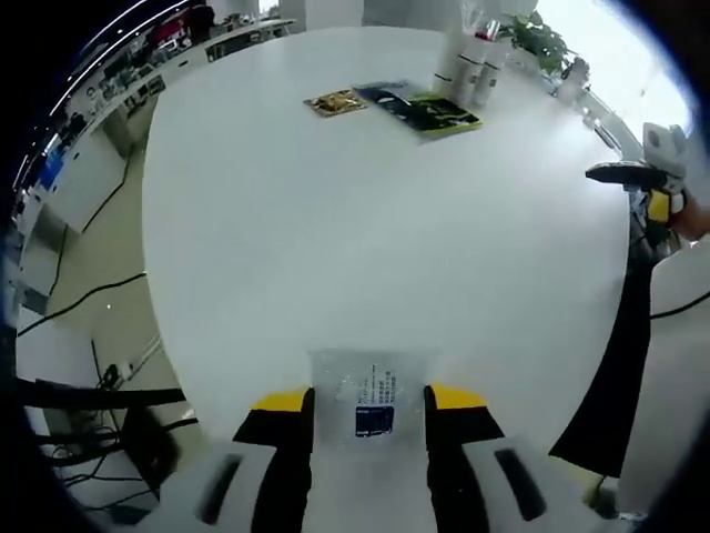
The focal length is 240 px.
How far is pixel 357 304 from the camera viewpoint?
0.151 meters

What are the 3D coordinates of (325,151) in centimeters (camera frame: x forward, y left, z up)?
(19.7, 3.9, 12.4)

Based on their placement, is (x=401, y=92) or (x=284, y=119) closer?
(x=284, y=119)

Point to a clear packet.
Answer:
[371,396]

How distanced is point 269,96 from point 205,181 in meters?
0.184

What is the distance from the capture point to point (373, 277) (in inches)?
6.23

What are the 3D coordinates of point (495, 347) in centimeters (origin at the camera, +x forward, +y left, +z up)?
(14.6, -9.4, -4.7)

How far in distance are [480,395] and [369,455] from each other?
8.5 cm

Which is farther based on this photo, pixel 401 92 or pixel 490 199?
pixel 401 92

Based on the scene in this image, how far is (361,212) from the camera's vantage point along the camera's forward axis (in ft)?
0.574

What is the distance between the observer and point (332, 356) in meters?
0.140

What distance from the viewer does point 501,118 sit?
263 millimetres

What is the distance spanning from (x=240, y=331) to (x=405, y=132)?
24.5 cm

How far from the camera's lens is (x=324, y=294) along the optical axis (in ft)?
0.499

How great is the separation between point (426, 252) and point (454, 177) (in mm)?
93

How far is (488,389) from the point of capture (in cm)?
13.6

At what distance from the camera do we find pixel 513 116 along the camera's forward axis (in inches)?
10.85

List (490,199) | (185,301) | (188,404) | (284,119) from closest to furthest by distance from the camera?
1. (188,404)
2. (185,301)
3. (490,199)
4. (284,119)
